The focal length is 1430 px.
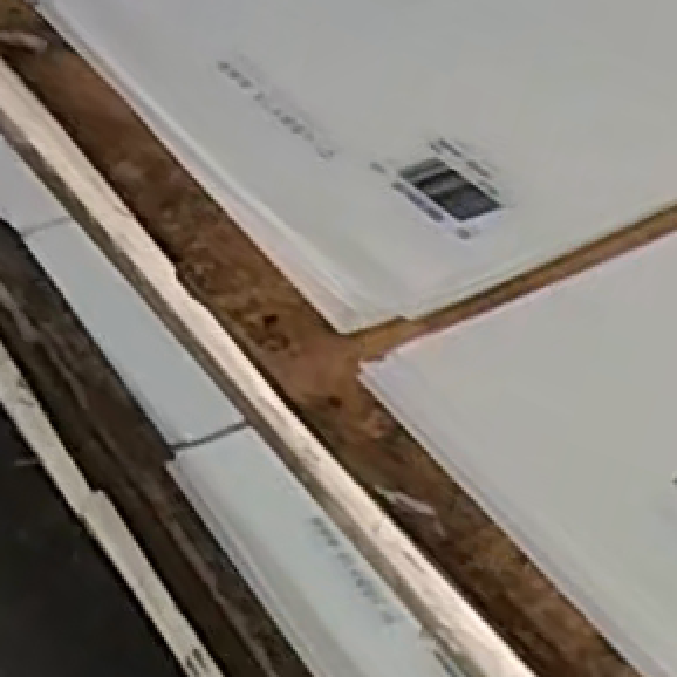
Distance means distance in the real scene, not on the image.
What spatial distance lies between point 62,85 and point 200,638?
34.1 centimetres

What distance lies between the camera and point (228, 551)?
87.2cm

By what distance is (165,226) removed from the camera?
0.573 m

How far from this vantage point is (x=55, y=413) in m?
0.989

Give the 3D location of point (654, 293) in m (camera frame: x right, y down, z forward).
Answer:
(0.114, -0.016, 0.512)

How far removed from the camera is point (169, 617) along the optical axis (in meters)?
0.848

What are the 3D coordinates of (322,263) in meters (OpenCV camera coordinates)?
(-0.006, -0.028, 0.538)

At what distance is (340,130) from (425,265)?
103 millimetres

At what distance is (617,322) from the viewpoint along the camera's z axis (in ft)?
1.642

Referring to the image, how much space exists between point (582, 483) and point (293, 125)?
0.777ft

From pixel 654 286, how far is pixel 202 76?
0.785 feet

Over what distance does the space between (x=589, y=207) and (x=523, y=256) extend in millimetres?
40

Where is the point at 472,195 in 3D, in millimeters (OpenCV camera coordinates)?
(53, -56, 566)

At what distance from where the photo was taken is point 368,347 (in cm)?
50.4

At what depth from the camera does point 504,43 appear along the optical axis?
0.657 m

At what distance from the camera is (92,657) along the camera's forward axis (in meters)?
1.219

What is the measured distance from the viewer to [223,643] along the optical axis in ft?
2.701

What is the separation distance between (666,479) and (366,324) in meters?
0.125
